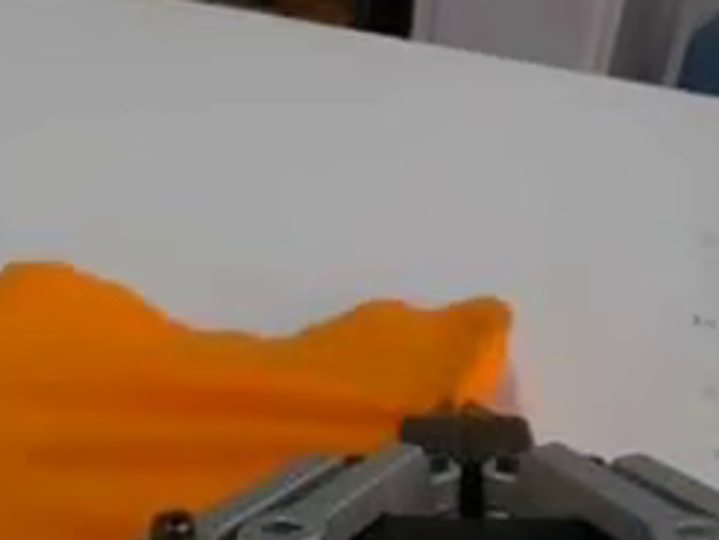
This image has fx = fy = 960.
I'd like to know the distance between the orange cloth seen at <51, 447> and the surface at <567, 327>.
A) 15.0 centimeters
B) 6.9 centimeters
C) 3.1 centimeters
A
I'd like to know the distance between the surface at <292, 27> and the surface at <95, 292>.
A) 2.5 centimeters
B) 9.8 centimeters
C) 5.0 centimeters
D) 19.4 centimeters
D
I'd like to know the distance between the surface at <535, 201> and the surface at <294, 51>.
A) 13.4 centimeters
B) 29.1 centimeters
A
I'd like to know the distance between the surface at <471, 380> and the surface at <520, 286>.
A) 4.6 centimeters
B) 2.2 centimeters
A
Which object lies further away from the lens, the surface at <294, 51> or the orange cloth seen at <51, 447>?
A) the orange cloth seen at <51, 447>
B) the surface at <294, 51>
B
